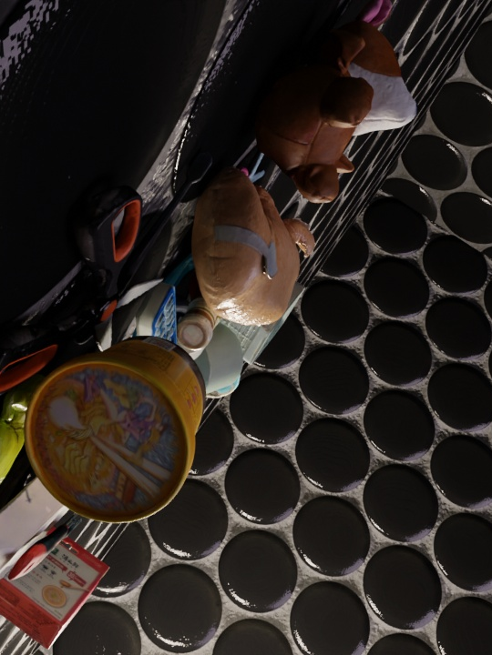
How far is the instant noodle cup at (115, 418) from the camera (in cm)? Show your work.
Edges: (123, 340), (123, 523)
True size across the view ~ 13.4 cm
Size in pixels = 523 - 340 = 183 px
Focal length ~ 840 px
Depth = focal length * true size / size in pixels = 840 * 13.4 / 183 = 61.5 cm
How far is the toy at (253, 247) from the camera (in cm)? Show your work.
Edges: (238, 169), (239, 324)
True size across the view ~ 15.1 cm
Size in pixels = sqrt((239 - 238)**2 + (324 - 169)**2) = 155 px
Depth = focal length * true size / size in pixels = 840 * 15.1 / 155 = 81.8 cm
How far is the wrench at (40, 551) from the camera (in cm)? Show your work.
Edges: (8, 580), (77, 515)
True size across the view ~ 9.1 cm
Size in pixels = sqrt((77 - 8)**2 + (580 - 515)**2) = 95 px
Depth = focal length * true size / size in pixels = 840 * 9.1 / 95 = 80.5 cm
